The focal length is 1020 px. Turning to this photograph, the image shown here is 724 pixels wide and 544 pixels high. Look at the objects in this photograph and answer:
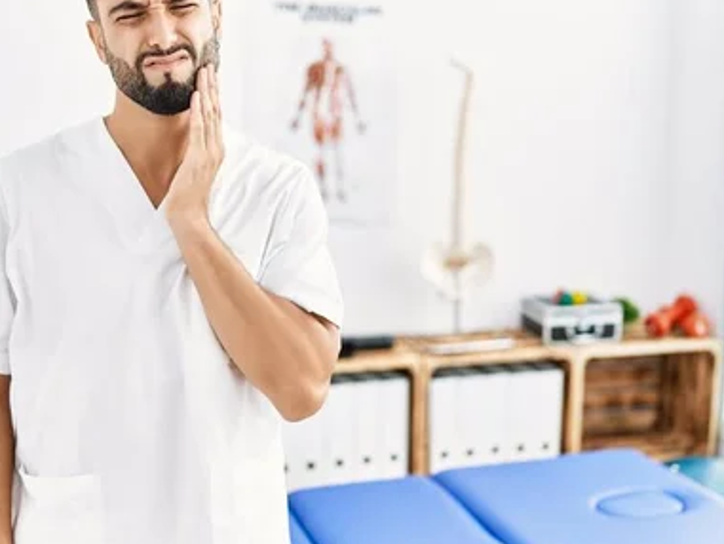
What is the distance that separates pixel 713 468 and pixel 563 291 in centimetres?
68

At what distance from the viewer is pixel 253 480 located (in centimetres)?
130

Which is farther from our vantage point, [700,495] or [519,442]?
[519,442]

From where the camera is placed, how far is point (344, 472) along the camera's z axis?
289 centimetres

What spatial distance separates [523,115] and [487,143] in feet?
0.49

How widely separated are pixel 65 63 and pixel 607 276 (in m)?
1.85

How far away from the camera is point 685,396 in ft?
11.0

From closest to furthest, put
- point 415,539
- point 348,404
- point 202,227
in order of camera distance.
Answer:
point 202,227, point 415,539, point 348,404

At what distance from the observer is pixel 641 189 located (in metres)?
3.39

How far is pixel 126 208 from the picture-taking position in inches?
50.2

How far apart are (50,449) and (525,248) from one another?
2.25 m

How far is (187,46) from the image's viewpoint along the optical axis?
1.23 metres

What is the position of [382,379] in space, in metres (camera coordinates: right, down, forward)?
(0.06, 0.30, 2.88)

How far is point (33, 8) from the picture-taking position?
8.67 ft

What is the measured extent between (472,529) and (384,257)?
1.18m

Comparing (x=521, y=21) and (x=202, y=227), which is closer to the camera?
(x=202, y=227)

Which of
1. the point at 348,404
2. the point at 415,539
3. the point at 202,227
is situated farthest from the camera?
the point at 348,404

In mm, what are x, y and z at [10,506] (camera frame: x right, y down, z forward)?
(-444, 296, 1281)

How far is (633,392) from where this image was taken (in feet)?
11.2

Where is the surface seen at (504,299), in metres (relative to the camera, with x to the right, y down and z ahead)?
(0.46, 0.09, 3.28)

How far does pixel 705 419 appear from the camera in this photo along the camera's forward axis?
3.23 metres

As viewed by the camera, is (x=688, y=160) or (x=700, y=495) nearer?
(x=700, y=495)

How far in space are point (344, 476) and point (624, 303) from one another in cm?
108
